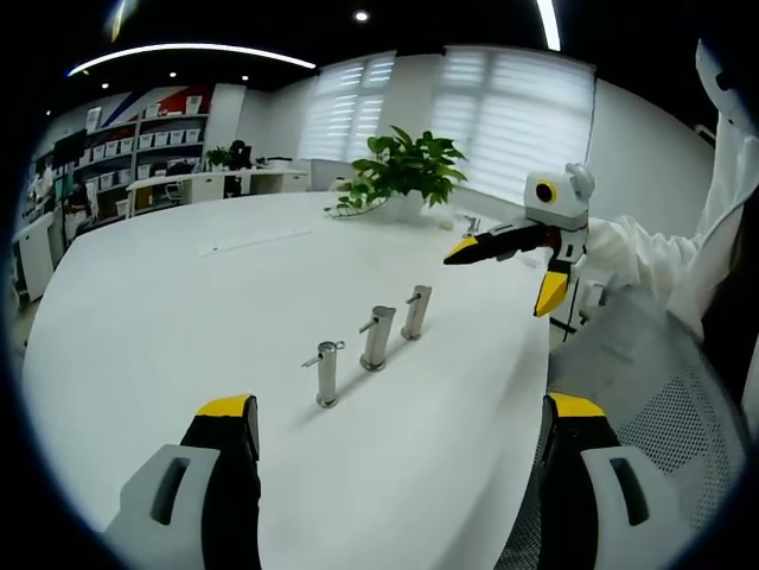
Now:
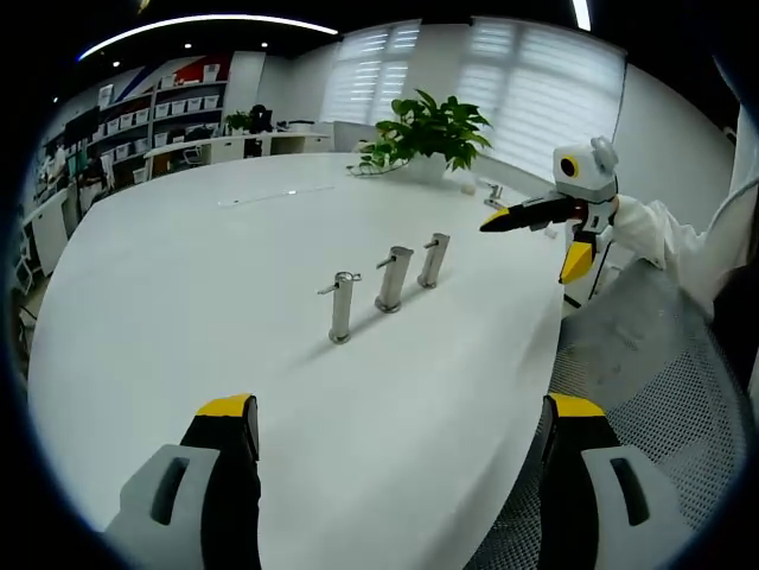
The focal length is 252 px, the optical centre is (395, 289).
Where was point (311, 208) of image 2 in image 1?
[290, 257]
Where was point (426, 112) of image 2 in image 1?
[402, 149]
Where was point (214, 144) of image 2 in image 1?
[194, 180]
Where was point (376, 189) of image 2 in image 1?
[354, 232]
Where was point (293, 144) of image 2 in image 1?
[271, 181]
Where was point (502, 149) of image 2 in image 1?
[477, 179]
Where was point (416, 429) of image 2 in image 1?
[411, 485]
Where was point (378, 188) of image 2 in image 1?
[357, 231]
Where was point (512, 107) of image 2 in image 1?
[485, 135]
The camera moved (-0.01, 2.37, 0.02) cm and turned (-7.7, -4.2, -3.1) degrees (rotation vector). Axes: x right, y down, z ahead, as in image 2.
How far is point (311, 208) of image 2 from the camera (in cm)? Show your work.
Match in image 1: (290, 257)
Lens distortion: too large to triangulate
Depth ≈ 44.3 cm
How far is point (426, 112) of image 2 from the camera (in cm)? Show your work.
Match in image 1: (402, 149)
Lens distortion: too large to triangulate
Depth ≈ 74.0 cm
